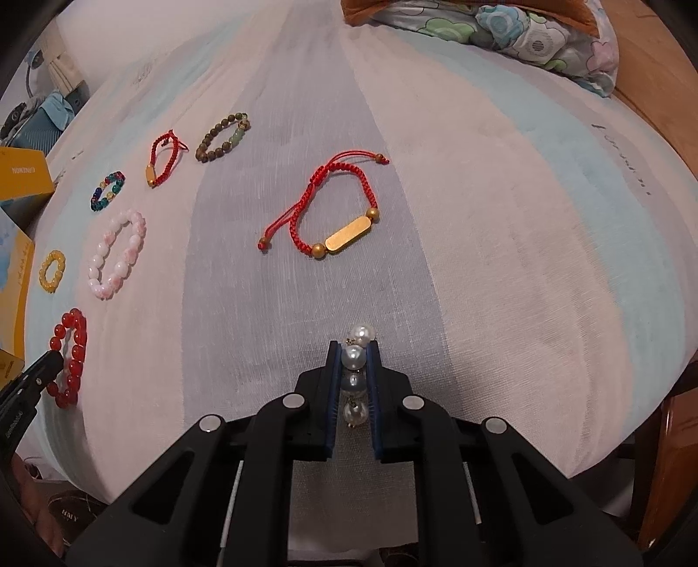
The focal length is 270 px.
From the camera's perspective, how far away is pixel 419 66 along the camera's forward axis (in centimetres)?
28.7

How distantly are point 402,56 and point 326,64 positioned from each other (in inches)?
5.10

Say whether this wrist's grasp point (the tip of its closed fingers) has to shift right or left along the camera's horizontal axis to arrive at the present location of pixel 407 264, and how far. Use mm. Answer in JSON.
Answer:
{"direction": "right", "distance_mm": 27}

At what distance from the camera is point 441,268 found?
5.62 inches

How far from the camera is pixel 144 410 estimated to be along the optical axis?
0.362ft

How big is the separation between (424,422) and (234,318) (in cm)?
11.1

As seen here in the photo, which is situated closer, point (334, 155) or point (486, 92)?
point (334, 155)

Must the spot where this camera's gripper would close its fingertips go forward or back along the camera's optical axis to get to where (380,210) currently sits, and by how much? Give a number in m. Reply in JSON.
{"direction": "forward", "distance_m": 0.030}

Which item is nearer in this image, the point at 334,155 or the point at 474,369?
the point at 474,369

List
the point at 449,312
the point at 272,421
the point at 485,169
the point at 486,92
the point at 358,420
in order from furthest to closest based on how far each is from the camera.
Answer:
the point at 486,92 > the point at 485,169 > the point at 449,312 > the point at 358,420 > the point at 272,421

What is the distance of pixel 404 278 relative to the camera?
0.141m

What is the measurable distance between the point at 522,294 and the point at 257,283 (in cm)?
15.2

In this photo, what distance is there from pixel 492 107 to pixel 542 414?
300 mm

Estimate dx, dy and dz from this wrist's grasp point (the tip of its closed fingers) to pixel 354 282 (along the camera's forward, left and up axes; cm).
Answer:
(1.2, 0.2, 3.7)

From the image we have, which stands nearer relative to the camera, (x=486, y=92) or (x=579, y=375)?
(x=579, y=375)

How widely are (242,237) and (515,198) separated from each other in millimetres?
190

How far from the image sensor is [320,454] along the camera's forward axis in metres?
0.061

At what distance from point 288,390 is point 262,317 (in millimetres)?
40

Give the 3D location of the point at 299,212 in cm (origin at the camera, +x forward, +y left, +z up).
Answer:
(15.7, 3.5, 4.3)

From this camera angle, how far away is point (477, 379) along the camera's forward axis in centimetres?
11.7

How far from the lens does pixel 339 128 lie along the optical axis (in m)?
0.200

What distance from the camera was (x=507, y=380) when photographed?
11.6cm

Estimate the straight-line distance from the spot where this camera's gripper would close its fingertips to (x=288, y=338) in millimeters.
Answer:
36

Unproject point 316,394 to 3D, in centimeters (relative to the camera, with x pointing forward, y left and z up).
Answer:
(8.0, 1.3, -3.5)

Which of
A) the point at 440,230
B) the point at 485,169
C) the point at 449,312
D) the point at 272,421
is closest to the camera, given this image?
the point at 272,421

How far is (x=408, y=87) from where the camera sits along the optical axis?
0.242 metres

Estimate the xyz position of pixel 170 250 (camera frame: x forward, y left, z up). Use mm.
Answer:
(154, 130, 23)
